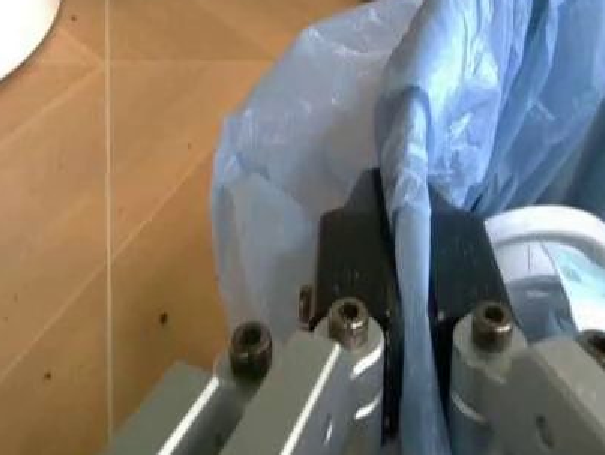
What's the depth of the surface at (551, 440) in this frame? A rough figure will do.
3 inches
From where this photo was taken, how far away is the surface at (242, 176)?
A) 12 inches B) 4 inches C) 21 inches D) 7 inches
D
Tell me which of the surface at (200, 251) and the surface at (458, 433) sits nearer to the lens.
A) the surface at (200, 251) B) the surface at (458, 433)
B
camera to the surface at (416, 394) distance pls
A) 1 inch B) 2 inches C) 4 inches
C
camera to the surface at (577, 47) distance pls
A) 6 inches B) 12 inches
A
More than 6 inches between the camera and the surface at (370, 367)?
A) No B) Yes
A
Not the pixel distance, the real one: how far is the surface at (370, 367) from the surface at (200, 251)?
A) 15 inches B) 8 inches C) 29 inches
A
